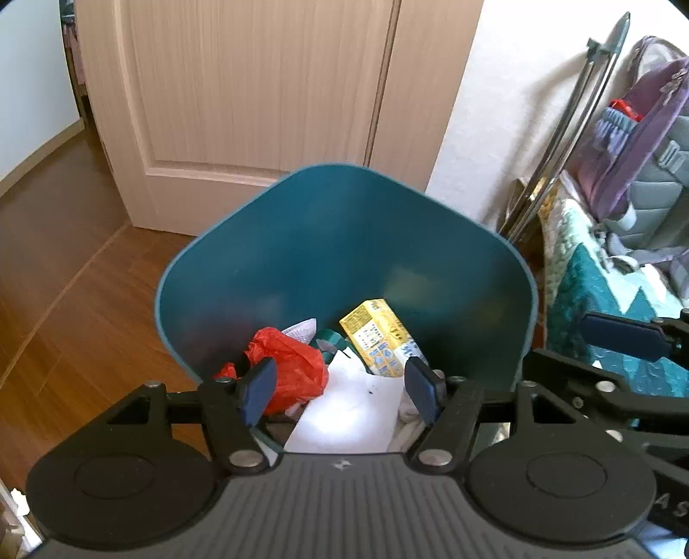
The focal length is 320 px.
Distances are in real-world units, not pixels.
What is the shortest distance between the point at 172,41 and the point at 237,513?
2.182 ft

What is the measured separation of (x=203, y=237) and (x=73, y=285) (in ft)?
2.599

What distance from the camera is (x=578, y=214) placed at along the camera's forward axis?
429 millimetres

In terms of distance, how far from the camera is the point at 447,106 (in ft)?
1.486

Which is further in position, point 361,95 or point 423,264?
point 361,95

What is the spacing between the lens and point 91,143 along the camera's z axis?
1.111 meters

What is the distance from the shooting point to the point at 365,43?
394 mm

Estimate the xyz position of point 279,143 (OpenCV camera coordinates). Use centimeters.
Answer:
(-11.8, -27.5, 56.7)

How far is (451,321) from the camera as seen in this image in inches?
12.50

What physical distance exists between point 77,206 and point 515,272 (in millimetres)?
1284

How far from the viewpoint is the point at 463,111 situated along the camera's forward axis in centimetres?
53.0

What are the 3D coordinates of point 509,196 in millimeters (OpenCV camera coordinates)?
(372, -201, 630)

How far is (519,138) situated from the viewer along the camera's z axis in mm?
523

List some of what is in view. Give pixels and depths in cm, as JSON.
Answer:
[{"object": "bin", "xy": [344, 241], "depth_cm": 33.6}]

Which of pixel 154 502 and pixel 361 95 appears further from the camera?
pixel 361 95

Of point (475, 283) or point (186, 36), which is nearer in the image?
point (475, 283)

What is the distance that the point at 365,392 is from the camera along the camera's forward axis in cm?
30.5

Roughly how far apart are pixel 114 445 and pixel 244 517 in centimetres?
3.6
